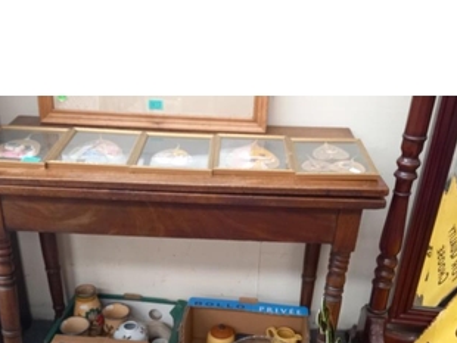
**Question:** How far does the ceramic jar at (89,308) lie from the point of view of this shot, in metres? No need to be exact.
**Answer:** Estimated at 1.81 m.

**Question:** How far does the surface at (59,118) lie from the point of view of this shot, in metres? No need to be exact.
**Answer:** Estimated at 1.59 m.

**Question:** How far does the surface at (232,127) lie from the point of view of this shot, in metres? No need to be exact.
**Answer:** Estimated at 1.57 m.

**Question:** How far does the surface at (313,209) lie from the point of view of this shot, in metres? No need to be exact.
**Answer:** Estimated at 1.40 m.

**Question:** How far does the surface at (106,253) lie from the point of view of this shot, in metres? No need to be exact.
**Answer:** Estimated at 1.84 m.

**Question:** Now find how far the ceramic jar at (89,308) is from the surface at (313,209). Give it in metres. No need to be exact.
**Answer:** Roughly 0.71 m in a straight line.

